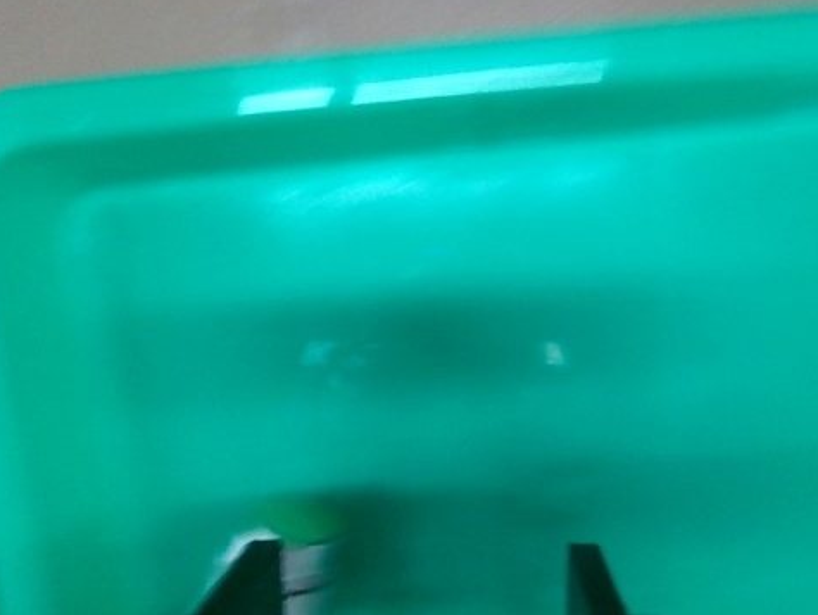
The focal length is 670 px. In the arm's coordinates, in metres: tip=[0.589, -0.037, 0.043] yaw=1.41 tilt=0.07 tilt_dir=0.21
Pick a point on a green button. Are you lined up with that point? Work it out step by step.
Green button: at (304, 524)
Going straight down, the gripper lands at: (429, 490)
Gap right in the image ≈ -0.038 m
Gap up in the image ≈ -0.006 m
Image right, in the arm's axes = (cos(yaw), sin(yaw)) = (cos(1.41), sin(1.41)) = (0.160, 0.987)
Image up, in the arm's axes = (-sin(yaw), cos(yaw)) = (-0.987, 0.160)
Move = gap right × image right + gap up × image up = -0.038 × (0.160, 0.987) + (-0.006) × (-0.987, 0.160) = (0.000, -0.038) m
New position = tip + move = (0.589, -0.037) + (0.000, -0.038) = (0.589, -0.075) m
Length of the move = √(0.000² + (-0.038)²) = 0.038 m
Lined up (within 0.02 m)? 0.038 ≥ 0.02, so no
